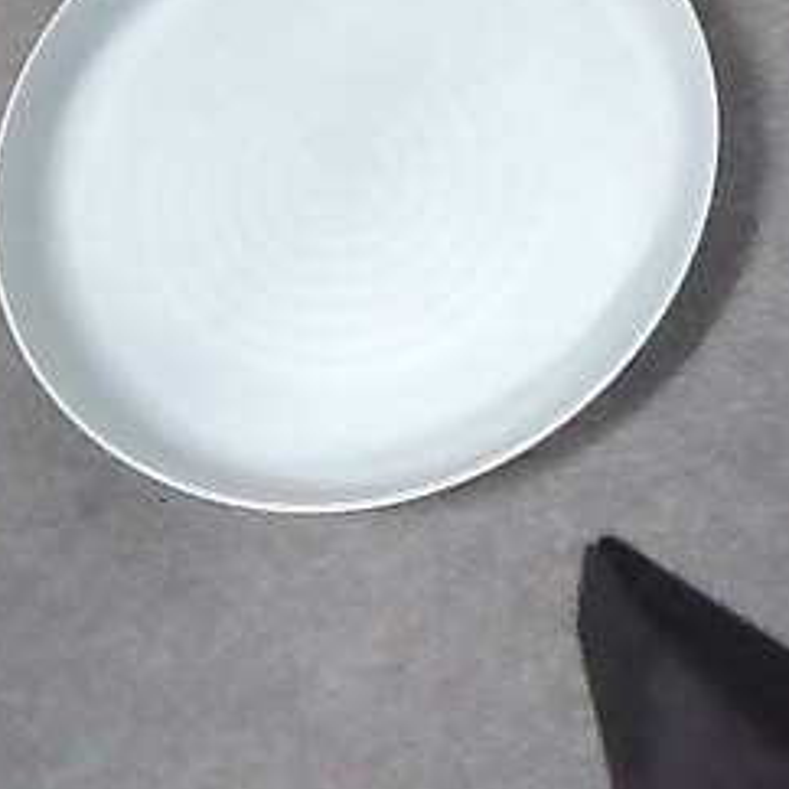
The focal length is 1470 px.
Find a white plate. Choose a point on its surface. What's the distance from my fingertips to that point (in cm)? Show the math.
Where the fingertips would meet: at (200, 590), depth ≈ 12.3 cm
White plate: at (353, 167), depth ≈ 38.0 cm
Forward = object depth - fingertip depth = 38.0 - 12.3 = 25.7 cm
Right of the fingertips ≈ 4.2 cm
Down from the fingertips ≈ -4.8 cm
Distance = sqrt(forward^2 + right^2 + down^2) = sqrt(25.7^2 + 4.2^2 + (-4.8)^2) = 26.5 cm
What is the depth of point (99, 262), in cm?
39.4
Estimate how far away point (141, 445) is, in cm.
36.0
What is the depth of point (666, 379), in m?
0.336
